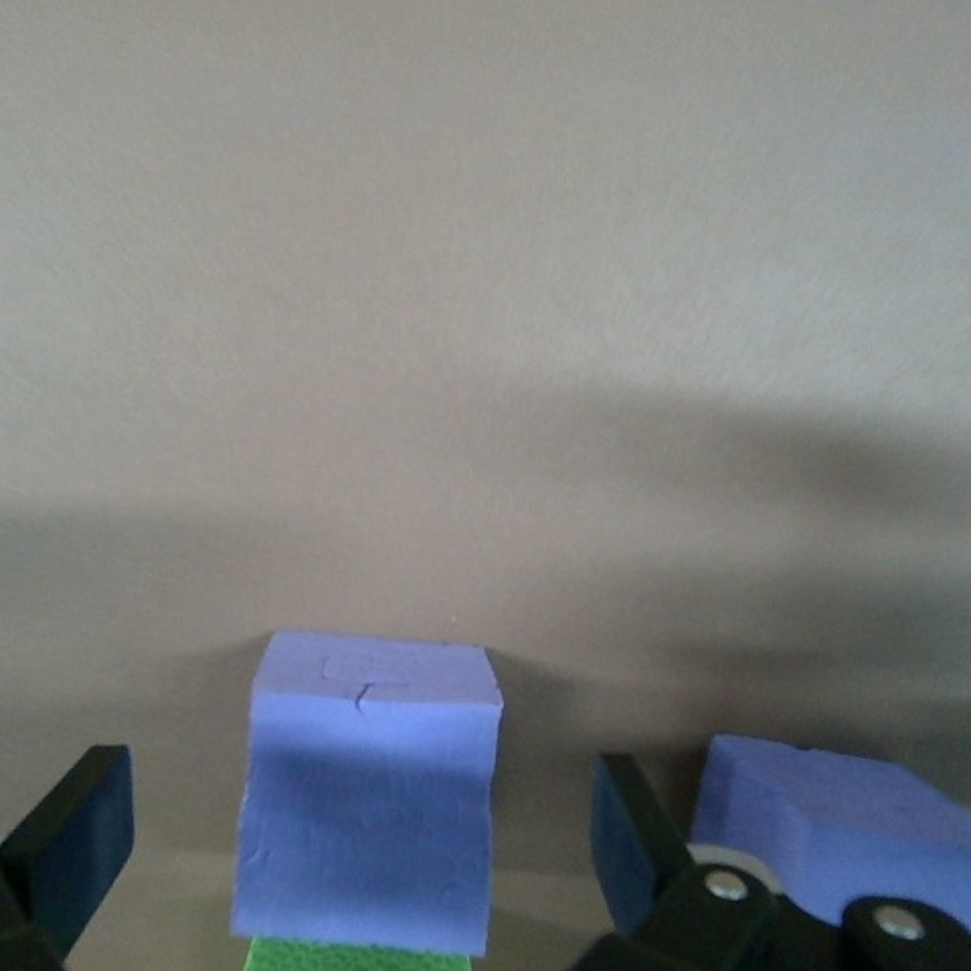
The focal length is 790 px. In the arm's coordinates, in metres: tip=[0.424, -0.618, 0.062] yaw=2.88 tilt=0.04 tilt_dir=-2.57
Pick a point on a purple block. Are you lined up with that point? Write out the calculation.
Purple block: pixel (373, 733)
Where the gripper would land: (364, 775)
Gap right in the image ≈ 0.002 m
Gap up in the image ≈ 0.009 m
Image right, in the arm's axes = (cos(yaw), sin(yaw)) = (cos(2.88), sin(2.88)) = (-0.966, 0.259)
Image up, in the arm's axes = (-sin(yaw), cos(yaw)) = (-0.259, -0.966)
Move = gap right × image right + gap up × image up = 0.002 × (-0.966, 0.259) + 0.009 × (-0.259, -0.966) = (-0.004, -0.008) m
Target = tip + move = (0.424, -0.618) + (-0.004, -0.008) = (0.420, -0.626) m
Length of the move = √((-0.004)² + (-0.008)²) = 0.009 m
Lined up (within 0.02 m)? 0.009 < 0.02, so yes
